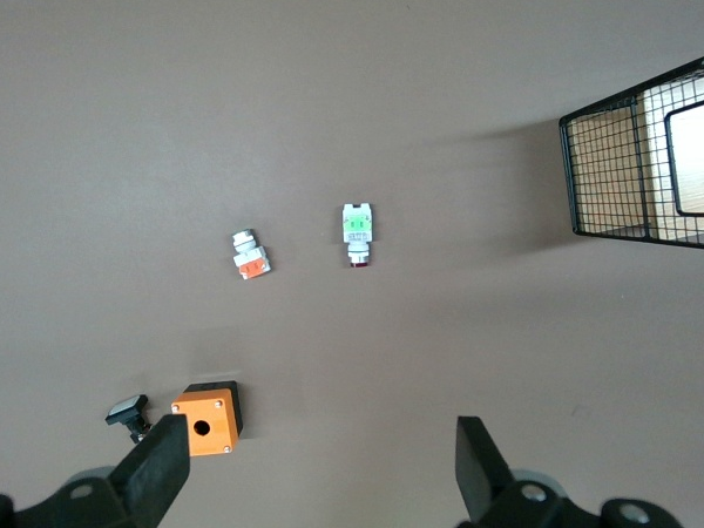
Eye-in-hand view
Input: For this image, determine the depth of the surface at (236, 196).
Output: Maybe 62.1 cm.
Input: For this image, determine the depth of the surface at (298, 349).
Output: Maybe 64.7 cm.
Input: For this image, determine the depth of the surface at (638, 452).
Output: Maybe 66.3 cm.
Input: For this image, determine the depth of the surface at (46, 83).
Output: Maybe 60.4 cm.
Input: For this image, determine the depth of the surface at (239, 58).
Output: Maybe 59.9 cm.
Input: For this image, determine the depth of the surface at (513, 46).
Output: Maybe 59.6 cm.
